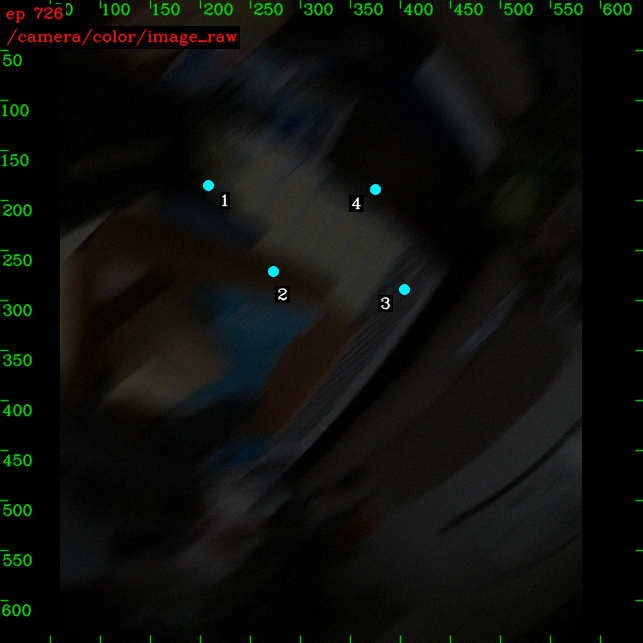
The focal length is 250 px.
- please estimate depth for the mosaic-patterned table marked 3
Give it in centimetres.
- Approximately 44.8cm.
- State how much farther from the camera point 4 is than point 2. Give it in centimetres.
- Approximately 43.0cm.
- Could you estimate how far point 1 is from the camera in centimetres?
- Approximately 7.0cm.
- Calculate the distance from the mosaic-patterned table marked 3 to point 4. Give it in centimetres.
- Approximately 45.6cm.
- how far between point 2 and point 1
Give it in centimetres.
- Approximately 21.8cm.
